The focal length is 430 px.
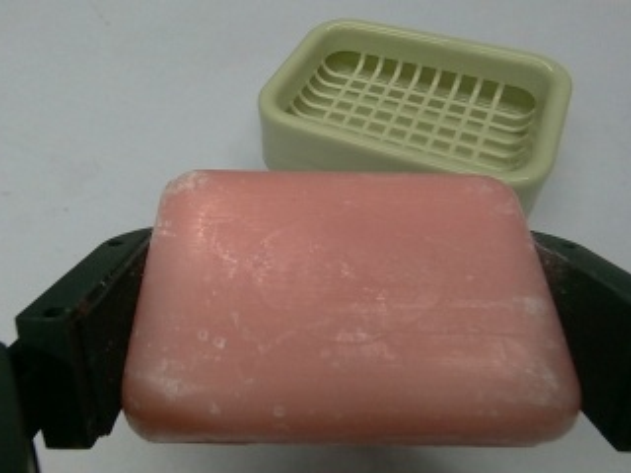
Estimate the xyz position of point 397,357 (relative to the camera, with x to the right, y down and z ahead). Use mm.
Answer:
(13, 19, 69)

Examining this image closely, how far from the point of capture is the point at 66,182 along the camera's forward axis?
20.8 centimetres

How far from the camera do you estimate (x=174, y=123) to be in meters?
0.228

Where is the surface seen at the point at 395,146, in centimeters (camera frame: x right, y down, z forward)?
(3.0, -3.4, 16.5)

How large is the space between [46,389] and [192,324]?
2.3 cm

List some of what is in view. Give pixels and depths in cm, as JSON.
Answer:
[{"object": "pale green soap dish", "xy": [419, 99], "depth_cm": 21.0}]

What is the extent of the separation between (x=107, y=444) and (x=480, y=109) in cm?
20.0

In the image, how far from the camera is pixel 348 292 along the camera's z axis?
0.244ft

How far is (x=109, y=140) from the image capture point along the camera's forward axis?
22.3 centimetres

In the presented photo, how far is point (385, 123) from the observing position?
0.647 feet

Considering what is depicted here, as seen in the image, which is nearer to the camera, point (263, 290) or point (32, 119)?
point (263, 290)

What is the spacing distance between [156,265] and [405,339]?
46 millimetres

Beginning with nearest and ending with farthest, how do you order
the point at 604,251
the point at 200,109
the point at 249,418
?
the point at 249,418, the point at 604,251, the point at 200,109

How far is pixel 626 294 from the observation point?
69 millimetres

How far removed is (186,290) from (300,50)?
168mm

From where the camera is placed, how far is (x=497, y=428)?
0.067m

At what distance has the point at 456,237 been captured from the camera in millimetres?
82

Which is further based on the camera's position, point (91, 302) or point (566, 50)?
point (566, 50)
